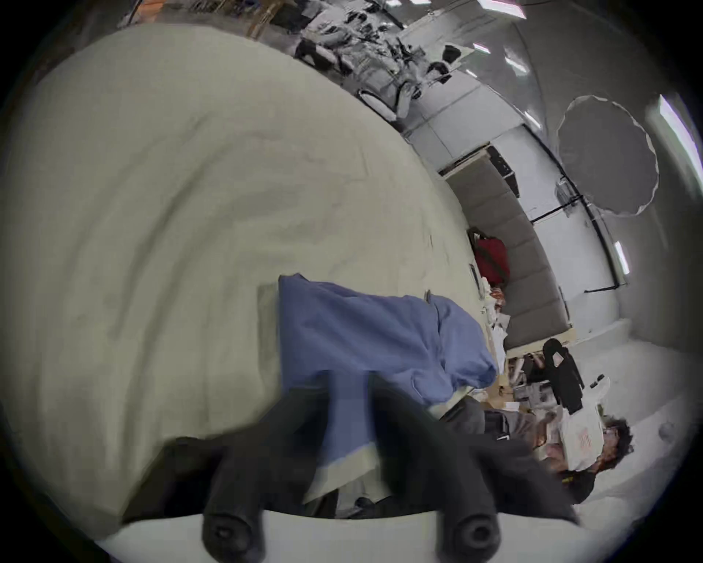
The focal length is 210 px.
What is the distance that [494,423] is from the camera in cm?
67.0

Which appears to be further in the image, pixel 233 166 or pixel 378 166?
pixel 378 166

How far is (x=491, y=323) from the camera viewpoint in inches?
27.29

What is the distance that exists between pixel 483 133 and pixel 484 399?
10.124 ft

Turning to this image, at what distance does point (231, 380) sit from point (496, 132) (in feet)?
10.620

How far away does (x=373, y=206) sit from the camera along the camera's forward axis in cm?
33.4

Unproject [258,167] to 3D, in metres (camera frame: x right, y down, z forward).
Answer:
(-0.104, -0.128, 0.195)

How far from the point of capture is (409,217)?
43.4cm

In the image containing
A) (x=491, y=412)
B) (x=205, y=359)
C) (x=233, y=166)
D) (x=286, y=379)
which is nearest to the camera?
(x=205, y=359)

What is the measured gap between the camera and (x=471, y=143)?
2.061 m

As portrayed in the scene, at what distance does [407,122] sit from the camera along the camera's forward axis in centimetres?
278.6

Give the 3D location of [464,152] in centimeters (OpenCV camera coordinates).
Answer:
(148.5, -171.8, 215.2)

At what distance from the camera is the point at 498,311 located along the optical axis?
813mm

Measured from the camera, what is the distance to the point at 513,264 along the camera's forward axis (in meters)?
0.836

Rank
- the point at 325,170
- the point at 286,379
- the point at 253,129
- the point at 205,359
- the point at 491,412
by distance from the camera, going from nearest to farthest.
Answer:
the point at 205,359, the point at 286,379, the point at 253,129, the point at 325,170, the point at 491,412

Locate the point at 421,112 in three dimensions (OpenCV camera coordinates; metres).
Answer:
(1.156, -2.827, 2.592)

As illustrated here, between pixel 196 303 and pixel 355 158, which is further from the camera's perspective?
pixel 355 158

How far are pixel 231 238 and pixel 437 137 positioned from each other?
3.380 m

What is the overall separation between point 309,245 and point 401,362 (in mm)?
154

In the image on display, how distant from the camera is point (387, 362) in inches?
7.67

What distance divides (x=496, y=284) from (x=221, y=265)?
1.031 m

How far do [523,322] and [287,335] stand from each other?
3.548ft

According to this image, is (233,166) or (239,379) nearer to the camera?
(239,379)
